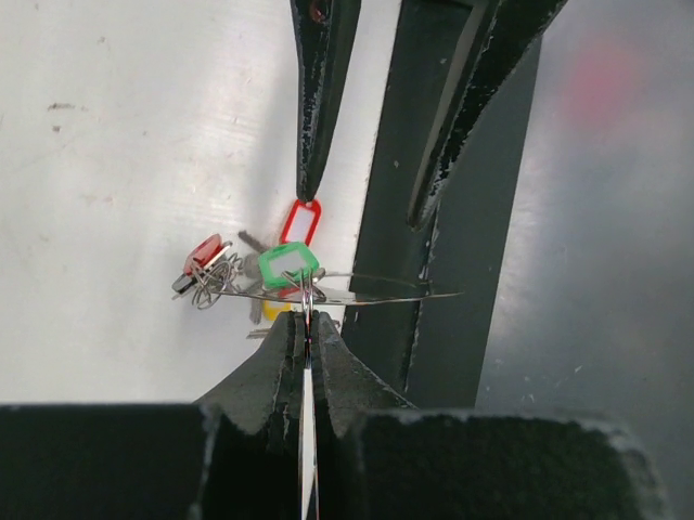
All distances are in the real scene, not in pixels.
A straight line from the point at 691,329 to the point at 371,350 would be 12.3 inches long.
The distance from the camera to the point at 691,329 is 18.2 inches.
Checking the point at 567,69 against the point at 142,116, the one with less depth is the point at 142,116.
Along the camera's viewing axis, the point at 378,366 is 15.5 inches out.
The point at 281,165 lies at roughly 14.4 inches from the camera.
